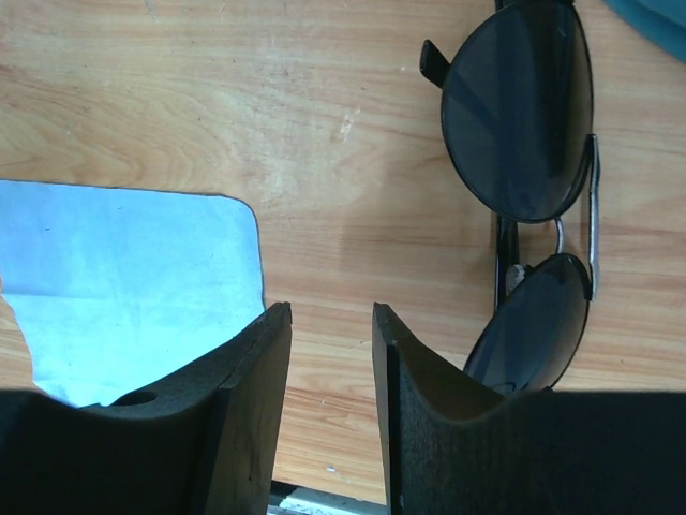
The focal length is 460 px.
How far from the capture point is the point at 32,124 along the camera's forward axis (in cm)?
18.0

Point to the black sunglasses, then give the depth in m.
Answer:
[532,194], 0.130 m

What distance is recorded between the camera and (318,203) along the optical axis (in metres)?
0.169

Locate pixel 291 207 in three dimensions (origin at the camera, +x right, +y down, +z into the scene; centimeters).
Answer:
(-1.9, -1.9, 17.2)

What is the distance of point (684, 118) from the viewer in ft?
0.435

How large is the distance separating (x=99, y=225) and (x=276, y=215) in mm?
80

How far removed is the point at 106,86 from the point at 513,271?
15.9 cm

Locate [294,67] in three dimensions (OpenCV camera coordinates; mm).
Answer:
(-16, -62, 150)

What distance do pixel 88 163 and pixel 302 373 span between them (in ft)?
0.410

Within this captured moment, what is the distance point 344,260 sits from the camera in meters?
0.178

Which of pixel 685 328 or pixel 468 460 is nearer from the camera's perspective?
pixel 468 460

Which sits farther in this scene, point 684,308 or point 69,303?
point 69,303

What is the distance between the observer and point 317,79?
15.0 centimetres

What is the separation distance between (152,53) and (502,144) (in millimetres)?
120

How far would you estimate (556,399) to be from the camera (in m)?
0.033

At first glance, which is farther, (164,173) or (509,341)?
(164,173)

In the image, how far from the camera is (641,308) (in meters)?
0.161

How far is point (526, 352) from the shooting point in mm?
144
